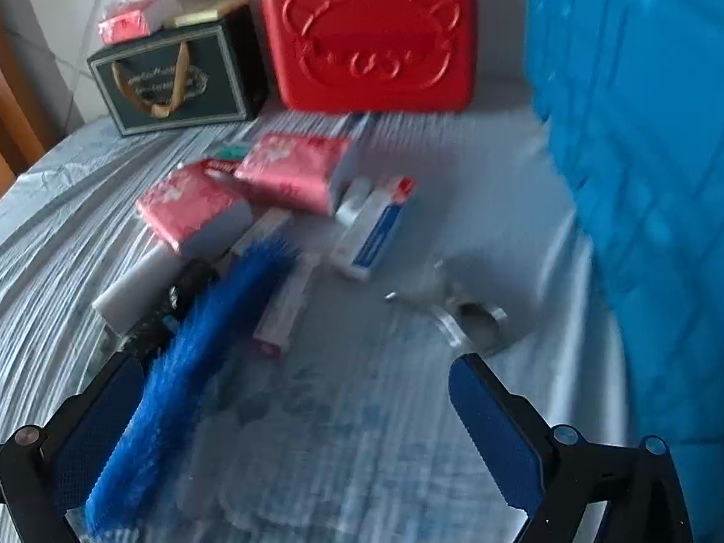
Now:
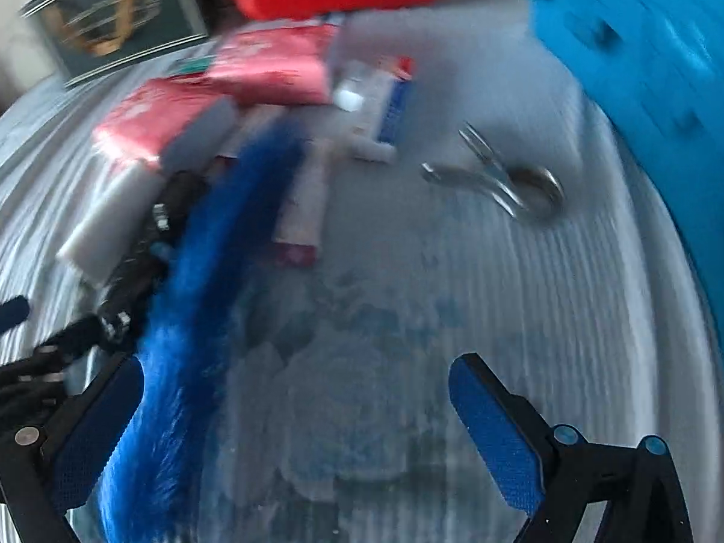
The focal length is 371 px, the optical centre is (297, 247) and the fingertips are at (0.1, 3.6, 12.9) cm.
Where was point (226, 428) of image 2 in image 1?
[188, 463]
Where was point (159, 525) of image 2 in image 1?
[126, 516]
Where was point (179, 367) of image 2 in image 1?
[162, 414]
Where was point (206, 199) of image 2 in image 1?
[209, 291]
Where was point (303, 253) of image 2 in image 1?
[272, 350]
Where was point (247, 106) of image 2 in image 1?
[261, 207]
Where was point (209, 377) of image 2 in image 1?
[184, 424]
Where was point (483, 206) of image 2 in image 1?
[432, 333]
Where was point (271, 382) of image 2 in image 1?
[227, 438]
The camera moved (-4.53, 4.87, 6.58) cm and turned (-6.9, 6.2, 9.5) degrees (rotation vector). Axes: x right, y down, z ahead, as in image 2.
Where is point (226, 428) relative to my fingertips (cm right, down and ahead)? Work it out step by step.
In image 1: (188, 463)
Lens distortion: too large to triangulate
Depth ≈ 19.4 cm
Right of the camera ≈ -4.1 cm
Down from the camera ≈ 10.5 cm
Offset = (right, down, depth) - fingertips = (-4.1, 10.5, 19.4) - (0.1, 3.6, 12.9) = (-4.2, 6.9, 6.5) cm
Would closing now pinch that exact spot? no
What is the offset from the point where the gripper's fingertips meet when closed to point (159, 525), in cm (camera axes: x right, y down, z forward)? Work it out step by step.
In image 1: (126, 516)
Lens distortion: too large to triangulate
Depth ≈ 15.9 cm
Right of the camera ≈ -8.0 cm
Down from the camera ≈ 16.1 cm
Offset = (right, down, depth) - fingertips = (-8.0, 16.1, 15.9) - (0.1, 3.6, 12.9) = (-8.1, 12.5, 3.0) cm
Would closing now pinch that exact spot? no
